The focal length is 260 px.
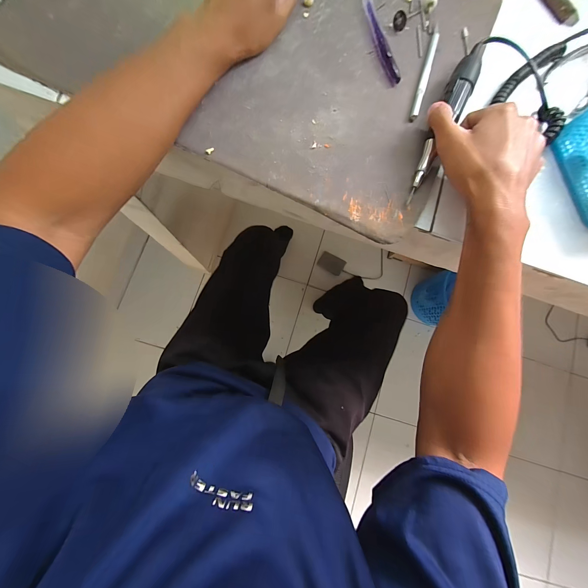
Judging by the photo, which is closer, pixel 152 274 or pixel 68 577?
pixel 68 577

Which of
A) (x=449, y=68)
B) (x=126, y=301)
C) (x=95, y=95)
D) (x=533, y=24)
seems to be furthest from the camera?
(x=126, y=301)

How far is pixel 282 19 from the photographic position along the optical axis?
0.270 metres

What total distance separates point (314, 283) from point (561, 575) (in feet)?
4.869

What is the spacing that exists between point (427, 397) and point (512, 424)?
2.67 inches

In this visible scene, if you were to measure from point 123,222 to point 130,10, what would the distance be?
611 millimetres

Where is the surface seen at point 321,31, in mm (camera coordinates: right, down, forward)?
(32, -298, 296)

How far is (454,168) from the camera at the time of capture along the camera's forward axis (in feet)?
0.822

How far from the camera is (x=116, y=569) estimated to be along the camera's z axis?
0.512 feet

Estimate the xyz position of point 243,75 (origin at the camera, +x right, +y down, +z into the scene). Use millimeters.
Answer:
(-54, -233, 277)

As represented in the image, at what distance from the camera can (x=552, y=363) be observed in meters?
1.108

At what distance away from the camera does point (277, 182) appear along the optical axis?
0.270 meters

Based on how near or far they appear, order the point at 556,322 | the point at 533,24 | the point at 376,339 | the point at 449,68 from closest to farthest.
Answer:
1. the point at 449,68
2. the point at 533,24
3. the point at 376,339
4. the point at 556,322

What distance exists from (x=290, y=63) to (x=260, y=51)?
0.111ft

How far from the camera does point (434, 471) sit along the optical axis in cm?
23.5

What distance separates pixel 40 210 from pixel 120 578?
0.806 ft

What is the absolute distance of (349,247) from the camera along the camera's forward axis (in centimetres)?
104.8

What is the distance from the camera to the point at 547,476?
3.492 feet

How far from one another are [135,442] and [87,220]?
21.0cm

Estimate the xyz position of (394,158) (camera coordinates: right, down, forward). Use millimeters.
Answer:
(109, -146, 282)

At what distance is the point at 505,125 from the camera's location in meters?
0.235

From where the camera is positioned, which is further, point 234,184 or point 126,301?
point 126,301

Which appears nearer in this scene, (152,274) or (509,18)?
(509,18)
